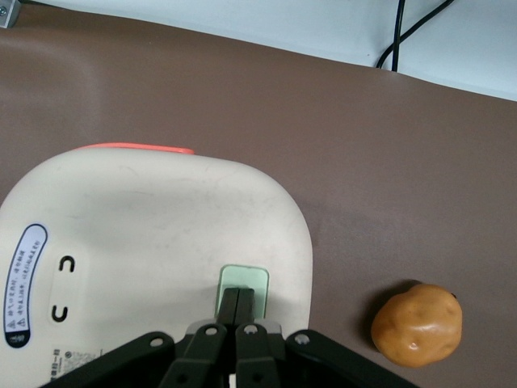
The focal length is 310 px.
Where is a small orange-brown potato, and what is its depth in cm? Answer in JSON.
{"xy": [418, 323], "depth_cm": 29.0}
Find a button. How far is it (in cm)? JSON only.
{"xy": [246, 275], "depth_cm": 16.4}
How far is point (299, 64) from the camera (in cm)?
36.6
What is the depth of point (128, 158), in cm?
17.8
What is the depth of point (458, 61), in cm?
37.4
